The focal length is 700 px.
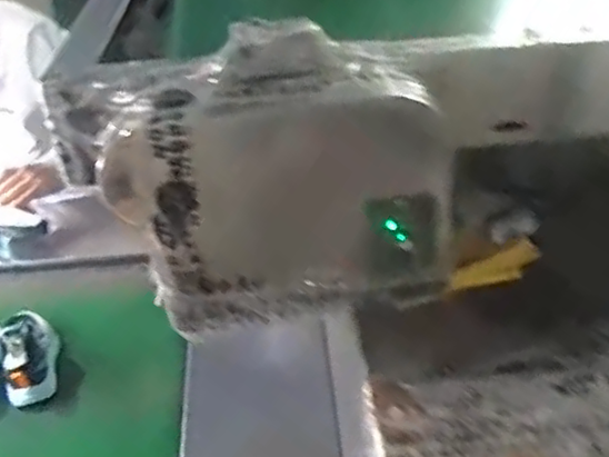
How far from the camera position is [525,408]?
22.60 inches

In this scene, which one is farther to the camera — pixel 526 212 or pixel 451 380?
pixel 526 212

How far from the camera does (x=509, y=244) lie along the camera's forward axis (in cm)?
67.3

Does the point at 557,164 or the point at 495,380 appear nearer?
the point at 495,380

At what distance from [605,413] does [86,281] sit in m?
1.157

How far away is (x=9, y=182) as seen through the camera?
4.937 feet

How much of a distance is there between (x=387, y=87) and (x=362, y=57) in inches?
1.49

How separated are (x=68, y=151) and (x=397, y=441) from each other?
371 millimetres

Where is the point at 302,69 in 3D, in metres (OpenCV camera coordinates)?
(-0.001, -0.127, 0.583)

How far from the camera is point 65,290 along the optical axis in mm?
1466

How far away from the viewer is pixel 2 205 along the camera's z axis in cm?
149.0

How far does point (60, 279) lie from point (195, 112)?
1051mm

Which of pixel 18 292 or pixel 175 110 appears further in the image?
pixel 18 292

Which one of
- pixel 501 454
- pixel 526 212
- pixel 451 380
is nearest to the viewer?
pixel 501 454

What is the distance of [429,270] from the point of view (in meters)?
0.632

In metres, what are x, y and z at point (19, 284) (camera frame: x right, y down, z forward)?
(-0.593, 0.119, 1.475)

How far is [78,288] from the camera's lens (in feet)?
4.815

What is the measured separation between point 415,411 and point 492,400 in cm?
6.9

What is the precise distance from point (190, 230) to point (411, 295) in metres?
0.209

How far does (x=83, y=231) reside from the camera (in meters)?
1.524

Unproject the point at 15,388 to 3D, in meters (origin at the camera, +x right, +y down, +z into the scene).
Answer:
(-0.478, 0.266, 1.154)

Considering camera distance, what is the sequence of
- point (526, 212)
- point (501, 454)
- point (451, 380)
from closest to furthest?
point (501, 454), point (451, 380), point (526, 212)

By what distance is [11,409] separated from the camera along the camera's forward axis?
3.830ft
